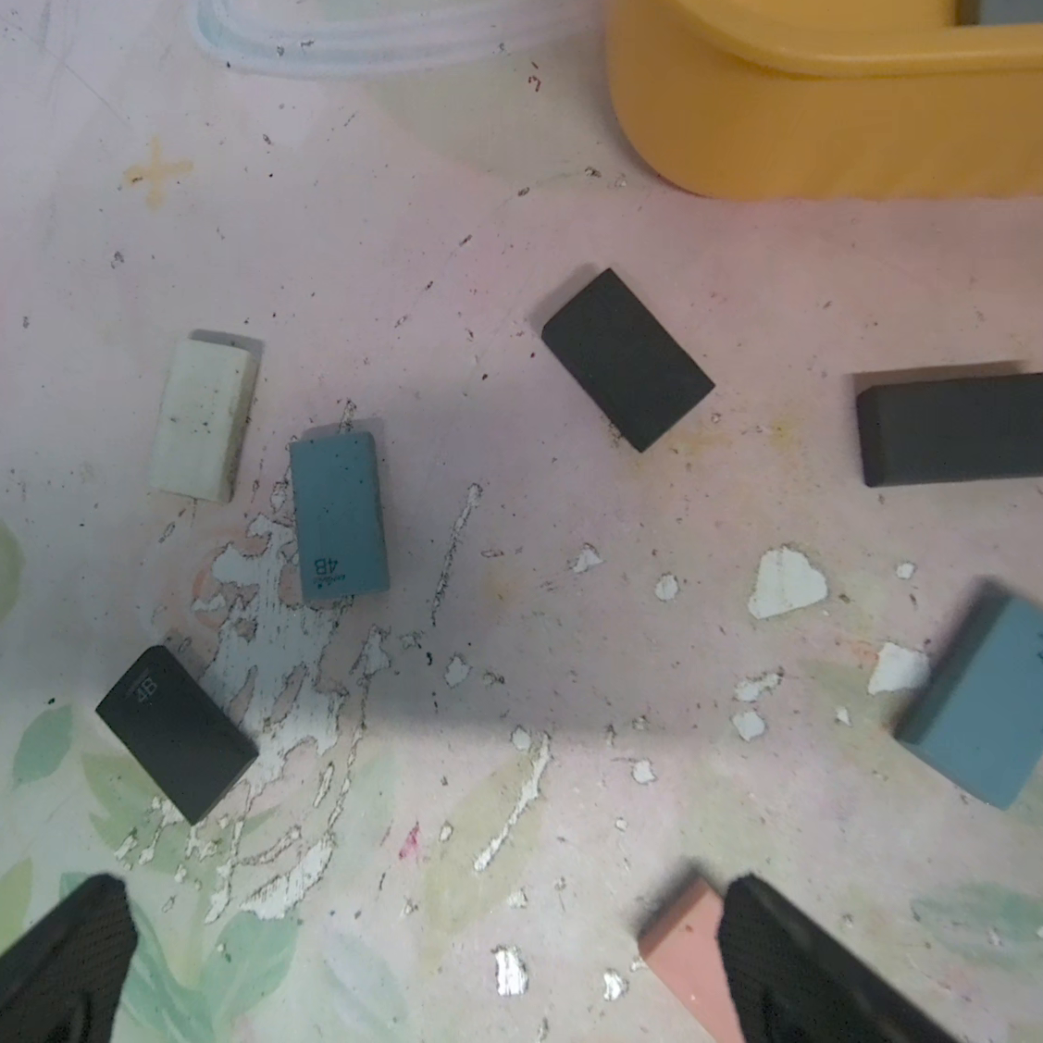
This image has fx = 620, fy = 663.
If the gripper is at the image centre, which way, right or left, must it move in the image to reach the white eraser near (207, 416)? left
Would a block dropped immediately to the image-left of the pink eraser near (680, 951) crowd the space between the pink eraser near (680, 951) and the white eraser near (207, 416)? yes
